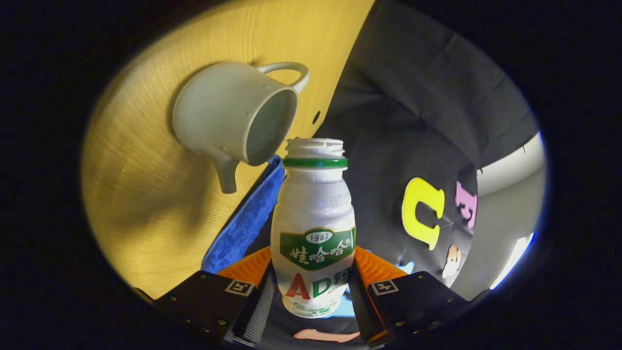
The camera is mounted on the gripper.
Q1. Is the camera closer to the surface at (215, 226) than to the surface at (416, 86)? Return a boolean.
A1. True

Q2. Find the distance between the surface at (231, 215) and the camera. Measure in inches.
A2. Roughly 10.4 inches.

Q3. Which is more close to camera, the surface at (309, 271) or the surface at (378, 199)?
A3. The surface at (309, 271).

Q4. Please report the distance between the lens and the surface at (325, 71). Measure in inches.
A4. Roughly 13.2 inches.

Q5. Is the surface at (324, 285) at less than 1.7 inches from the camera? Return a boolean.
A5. False

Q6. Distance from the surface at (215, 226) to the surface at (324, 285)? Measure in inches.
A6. Roughly 9.1 inches.

